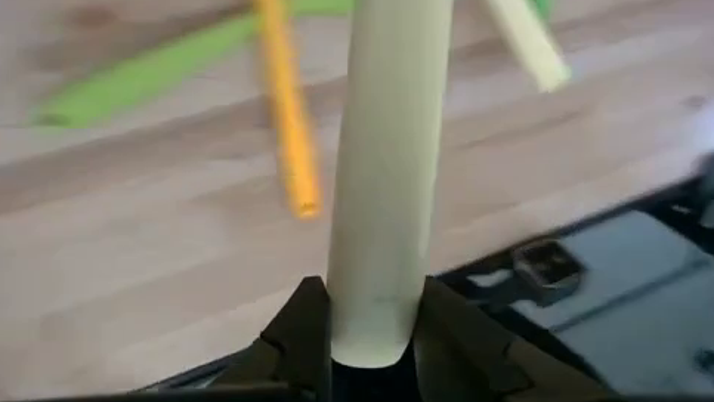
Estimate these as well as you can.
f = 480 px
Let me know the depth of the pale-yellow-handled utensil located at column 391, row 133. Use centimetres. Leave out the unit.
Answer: 8.5
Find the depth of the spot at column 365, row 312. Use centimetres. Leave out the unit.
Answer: 9.1
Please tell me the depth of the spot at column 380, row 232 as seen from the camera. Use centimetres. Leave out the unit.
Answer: 8.8
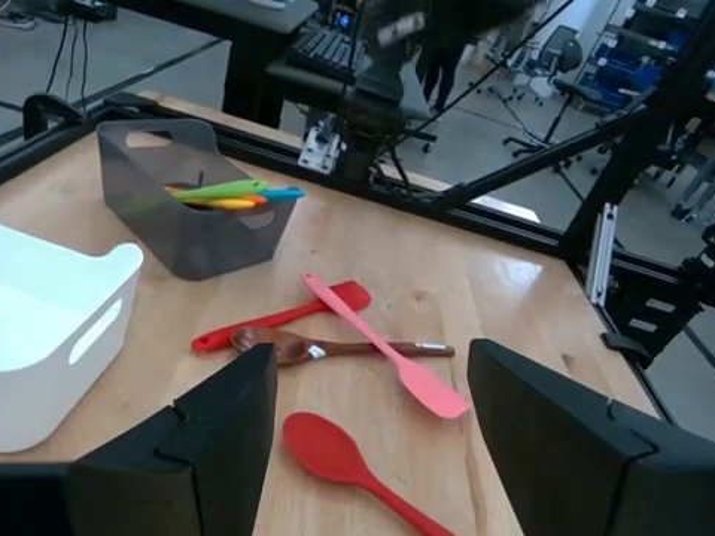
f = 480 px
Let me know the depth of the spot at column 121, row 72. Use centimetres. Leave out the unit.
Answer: 316.7
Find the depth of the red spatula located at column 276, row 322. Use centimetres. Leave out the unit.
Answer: 43.0
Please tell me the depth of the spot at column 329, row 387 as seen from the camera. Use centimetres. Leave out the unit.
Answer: 39.4
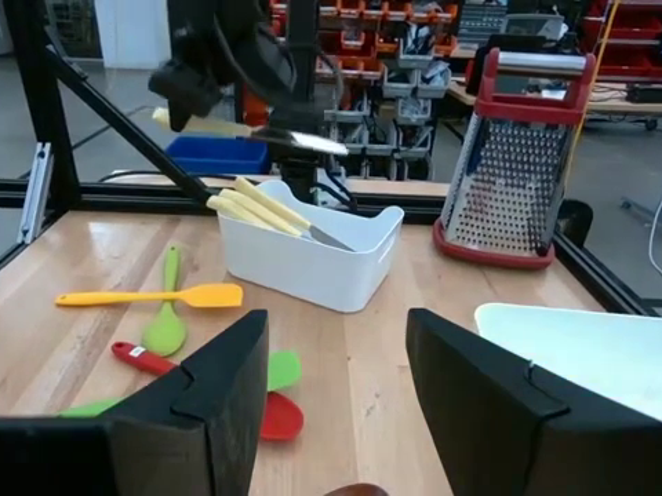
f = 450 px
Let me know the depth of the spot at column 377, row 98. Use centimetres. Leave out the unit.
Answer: 225.7
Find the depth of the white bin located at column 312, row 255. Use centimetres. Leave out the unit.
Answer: 47.1
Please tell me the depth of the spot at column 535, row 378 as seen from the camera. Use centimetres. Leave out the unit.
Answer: 7.1
